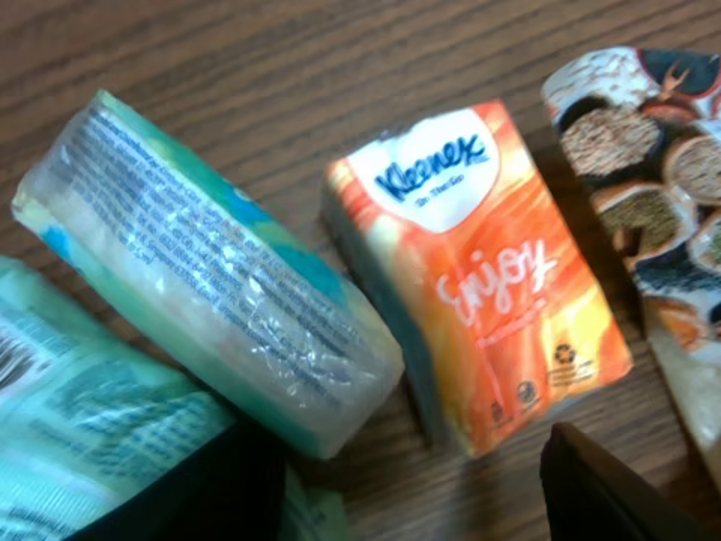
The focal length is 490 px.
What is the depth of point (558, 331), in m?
0.107
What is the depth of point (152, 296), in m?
0.079
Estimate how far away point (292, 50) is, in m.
0.145
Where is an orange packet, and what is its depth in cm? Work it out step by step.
Position in the image: (442, 212)
Edge pixels: (405, 133), (539, 413)
Apparent size = sqrt((539 - 405)^2 + (413 - 133)^2) = 310 px
True size ≈ 7.0 cm
Distance = focal length * true size / apparent size = 490 * 7.0 / 310 = 11.1 cm
